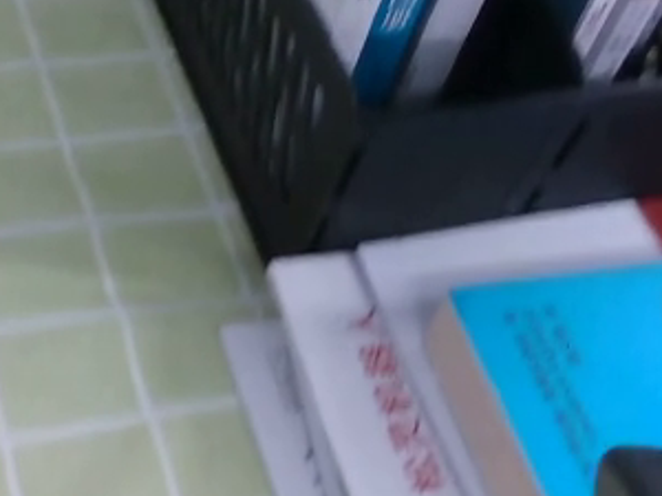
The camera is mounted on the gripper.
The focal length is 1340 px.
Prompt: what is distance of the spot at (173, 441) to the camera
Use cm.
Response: 43.7 centimetres

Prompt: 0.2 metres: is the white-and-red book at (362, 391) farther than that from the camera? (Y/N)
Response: Y

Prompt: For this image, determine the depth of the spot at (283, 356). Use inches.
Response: 18.3 inches

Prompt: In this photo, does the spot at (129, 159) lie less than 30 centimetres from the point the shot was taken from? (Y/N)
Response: N

